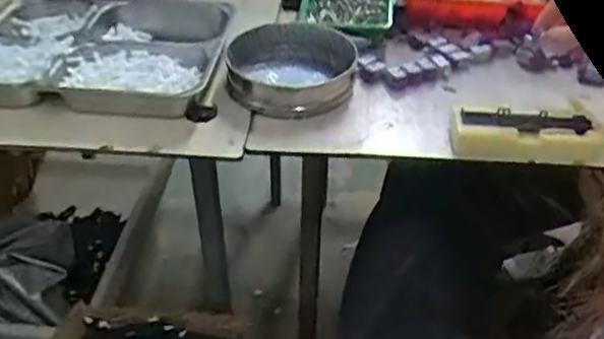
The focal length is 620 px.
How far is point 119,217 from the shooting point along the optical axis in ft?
5.126

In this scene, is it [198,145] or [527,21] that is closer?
[198,145]

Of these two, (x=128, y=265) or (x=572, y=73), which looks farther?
(x=128, y=265)

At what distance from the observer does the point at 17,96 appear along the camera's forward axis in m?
0.638

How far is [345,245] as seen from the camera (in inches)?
61.20

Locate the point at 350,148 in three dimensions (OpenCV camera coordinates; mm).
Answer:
(52, -22, 670)

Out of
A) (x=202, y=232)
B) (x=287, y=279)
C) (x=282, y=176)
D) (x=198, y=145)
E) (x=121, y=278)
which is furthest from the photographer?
(x=282, y=176)

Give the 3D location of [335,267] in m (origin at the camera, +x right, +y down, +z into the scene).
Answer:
(0.083, 0.245, 1.552)

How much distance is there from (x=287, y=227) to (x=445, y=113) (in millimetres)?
950

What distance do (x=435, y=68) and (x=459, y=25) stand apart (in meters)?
0.091

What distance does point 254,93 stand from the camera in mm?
645

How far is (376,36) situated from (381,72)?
63mm

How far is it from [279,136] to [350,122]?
0.091m

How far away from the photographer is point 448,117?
66.4 centimetres

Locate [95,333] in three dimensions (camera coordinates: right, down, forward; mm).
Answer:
(-284, 225, 853)

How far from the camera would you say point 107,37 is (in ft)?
2.301

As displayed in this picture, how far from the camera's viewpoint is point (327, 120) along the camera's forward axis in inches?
25.28

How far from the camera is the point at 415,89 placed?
673mm

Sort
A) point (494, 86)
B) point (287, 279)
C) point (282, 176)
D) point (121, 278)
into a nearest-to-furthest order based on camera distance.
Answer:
point (494, 86)
point (121, 278)
point (287, 279)
point (282, 176)

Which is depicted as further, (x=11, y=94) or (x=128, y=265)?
(x=128, y=265)

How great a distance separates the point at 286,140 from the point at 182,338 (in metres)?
0.375

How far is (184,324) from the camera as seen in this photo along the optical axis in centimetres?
85.8

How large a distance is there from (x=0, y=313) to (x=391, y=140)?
81.1cm
